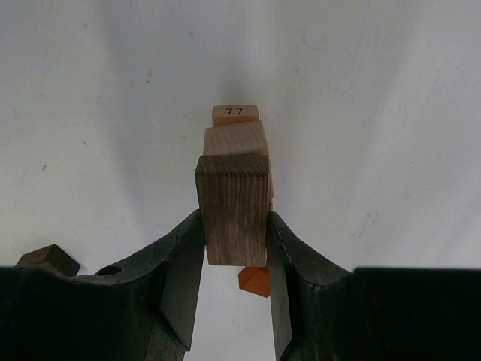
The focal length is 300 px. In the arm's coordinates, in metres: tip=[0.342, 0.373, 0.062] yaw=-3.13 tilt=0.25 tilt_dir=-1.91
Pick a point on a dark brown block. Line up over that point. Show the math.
Dark brown block: at (50, 257)
Where the gripper would land: (235, 215)
Offset right in the image ≈ -0.134 m
Offset up in the image ≈ -0.067 m
Image right, in the arm's axes = (cos(yaw), sin(yaw)) = (cos(-3.13), sin(-3.13)) = (-1.000, -0.012)
Image up, in the arm's axes = (-sin(yaw), cos(yaw)) = (0.012, -1.000)
Move = offset right × image right + offset up × image up = -0.134 × (-1.000, -0.012) + (-0.067) × (0.012, -1.000) = (0.133, 0.069) m
New position = tip + move = (0.342, 0.373) + (0.133, 0.069) = (0.475, 0.442) m
Length of the move = √(0.133² + 0.069²) = 0.150 m
Lined up before the move (within 0.02 m)? 0.150 ≥ 0.02, so no
